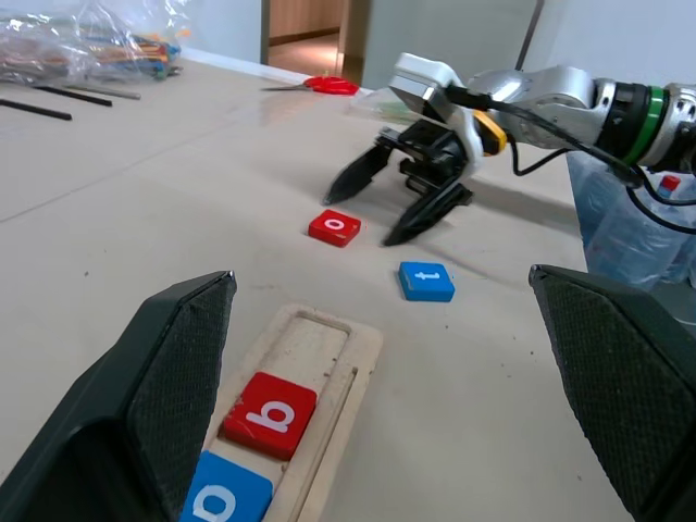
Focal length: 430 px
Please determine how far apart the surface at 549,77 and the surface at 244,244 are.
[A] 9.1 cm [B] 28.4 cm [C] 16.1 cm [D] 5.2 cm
B
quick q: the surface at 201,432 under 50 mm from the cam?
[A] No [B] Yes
A
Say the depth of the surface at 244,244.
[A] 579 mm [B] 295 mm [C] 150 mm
B
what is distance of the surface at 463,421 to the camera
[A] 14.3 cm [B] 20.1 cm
B
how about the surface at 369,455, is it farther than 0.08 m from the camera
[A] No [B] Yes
B
